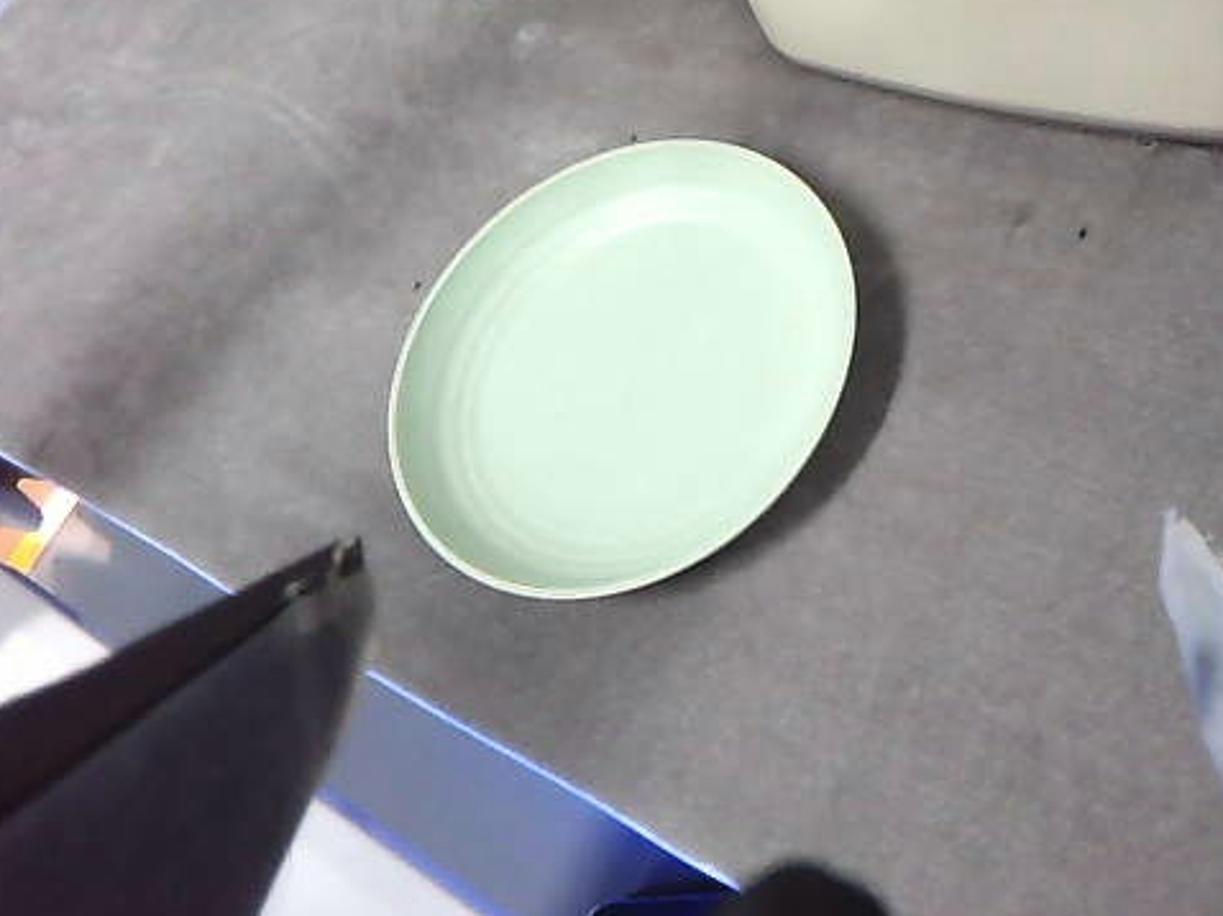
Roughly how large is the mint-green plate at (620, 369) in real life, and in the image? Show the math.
Real size ~ 19.6 cm
Opposite edges: (440, 552), (805, 187)
Size in pixels = sqrt((805 - 440)**2 + (552 - 187)**2) = 516 px
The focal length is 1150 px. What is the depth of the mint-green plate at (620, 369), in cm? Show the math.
Distance = focal length * real size / size in pixels = 1150 * 19.6 / 516 = 43.7 cm
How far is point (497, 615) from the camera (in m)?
0.437
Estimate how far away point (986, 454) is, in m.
0.398
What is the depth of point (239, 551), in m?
0.494
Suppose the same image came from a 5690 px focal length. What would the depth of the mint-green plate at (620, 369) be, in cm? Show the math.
Distance = focal length * real size / size in pixels = 5690 * 19.6 / 516 = 216.1 cm
